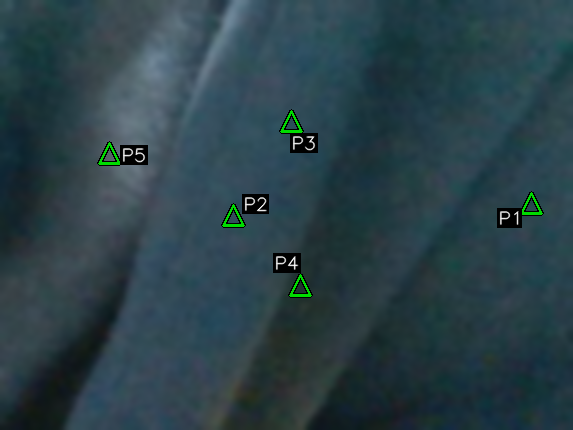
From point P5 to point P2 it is 18mm.
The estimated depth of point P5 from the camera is 81mm.
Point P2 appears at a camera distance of 72mm.
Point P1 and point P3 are 37mm apart.
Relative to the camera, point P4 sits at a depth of 86mm.
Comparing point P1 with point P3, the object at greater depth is point P1.
